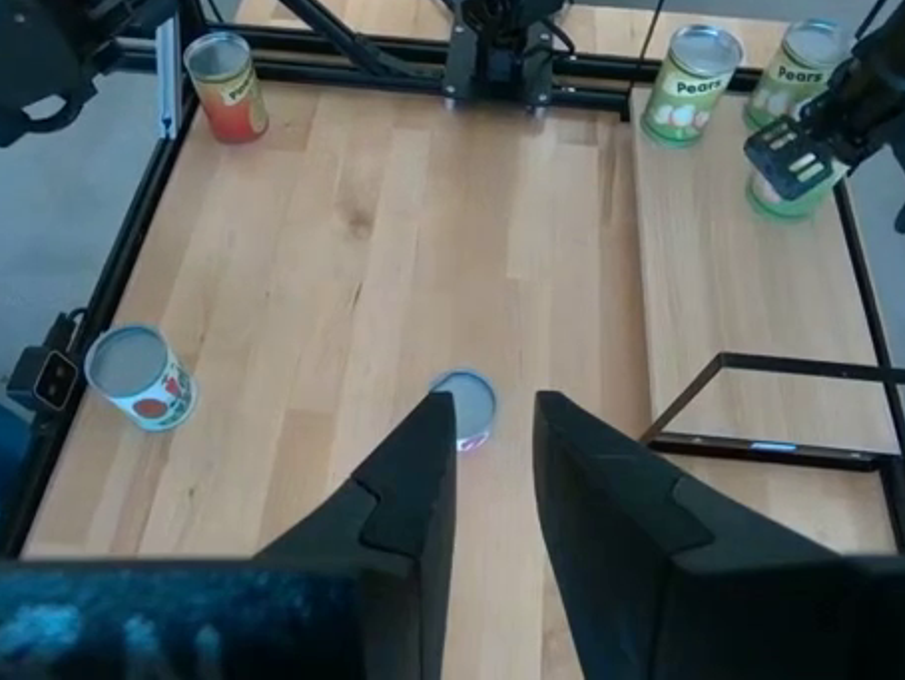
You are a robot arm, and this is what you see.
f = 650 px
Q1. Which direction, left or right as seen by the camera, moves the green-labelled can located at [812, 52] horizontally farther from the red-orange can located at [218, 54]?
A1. right

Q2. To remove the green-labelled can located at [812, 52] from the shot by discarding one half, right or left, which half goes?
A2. right

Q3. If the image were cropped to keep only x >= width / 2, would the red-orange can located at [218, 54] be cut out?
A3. yes

